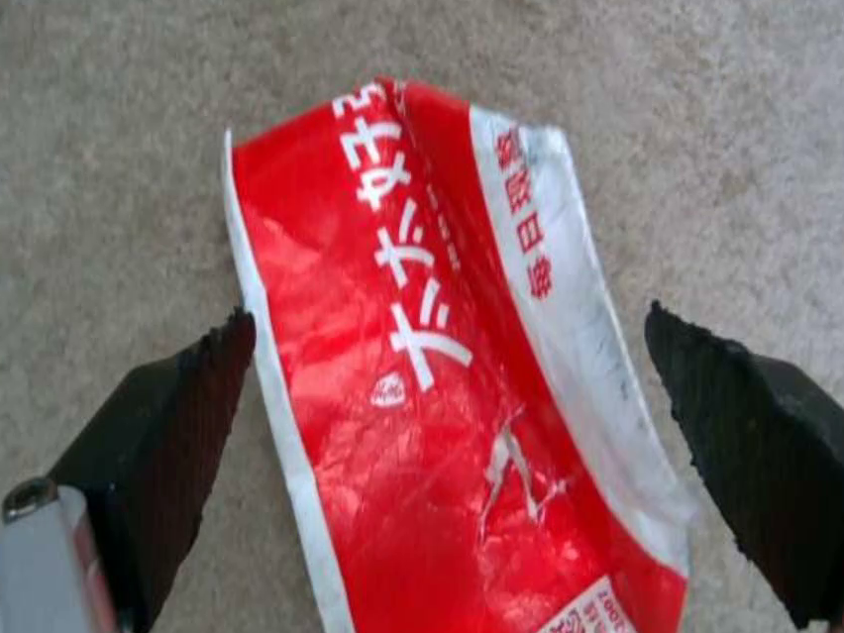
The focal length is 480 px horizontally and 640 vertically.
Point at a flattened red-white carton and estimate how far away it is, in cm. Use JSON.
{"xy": [435, 369], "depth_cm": 13.3}
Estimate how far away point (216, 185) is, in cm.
15.6
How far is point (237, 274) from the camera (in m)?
0.150
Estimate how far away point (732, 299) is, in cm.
18.6
